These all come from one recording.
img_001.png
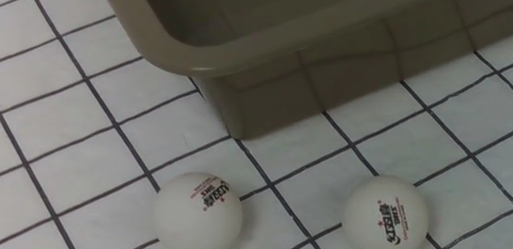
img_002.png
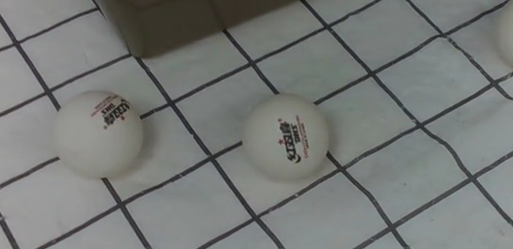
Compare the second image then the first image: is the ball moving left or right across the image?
right
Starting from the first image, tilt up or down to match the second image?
down
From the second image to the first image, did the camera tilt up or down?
up
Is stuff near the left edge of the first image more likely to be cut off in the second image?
yes
